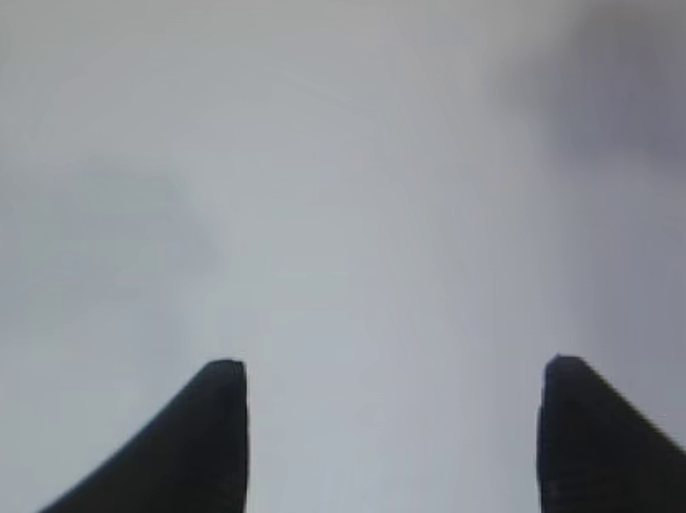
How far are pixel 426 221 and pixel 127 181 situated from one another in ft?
0.44

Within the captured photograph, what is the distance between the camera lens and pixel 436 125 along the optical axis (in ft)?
1.13

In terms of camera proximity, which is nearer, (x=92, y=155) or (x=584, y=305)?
(x=584, y=305)

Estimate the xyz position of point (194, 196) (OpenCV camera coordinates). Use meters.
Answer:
(-0.065, -0.027, 0.358)

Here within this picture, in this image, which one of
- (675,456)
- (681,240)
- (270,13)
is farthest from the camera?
(270,13)

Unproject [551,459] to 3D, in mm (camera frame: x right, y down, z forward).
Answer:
(28, 27, 111)

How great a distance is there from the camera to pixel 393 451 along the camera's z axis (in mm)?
341

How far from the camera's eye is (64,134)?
14.47 inches

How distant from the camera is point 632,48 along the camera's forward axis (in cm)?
33.5

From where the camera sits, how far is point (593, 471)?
0.09 meters

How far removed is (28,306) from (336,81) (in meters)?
0.17

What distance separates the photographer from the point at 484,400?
336 mm

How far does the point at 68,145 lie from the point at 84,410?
0.382ft

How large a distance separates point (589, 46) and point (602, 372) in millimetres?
137

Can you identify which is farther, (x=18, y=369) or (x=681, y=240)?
(x=18, y=369)

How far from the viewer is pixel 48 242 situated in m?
0.37

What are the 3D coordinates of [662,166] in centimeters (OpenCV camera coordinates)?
(13.3, -3.7, 33.1)

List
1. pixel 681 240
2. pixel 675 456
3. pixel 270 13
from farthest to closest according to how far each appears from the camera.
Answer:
pixel 270 13
pixel 681 240
pixel 675 456

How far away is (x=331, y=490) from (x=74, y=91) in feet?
0.68

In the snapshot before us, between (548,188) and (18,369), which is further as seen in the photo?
(18,369)

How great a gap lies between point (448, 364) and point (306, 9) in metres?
0.17

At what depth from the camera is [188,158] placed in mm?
359

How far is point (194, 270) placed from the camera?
1.167 feet
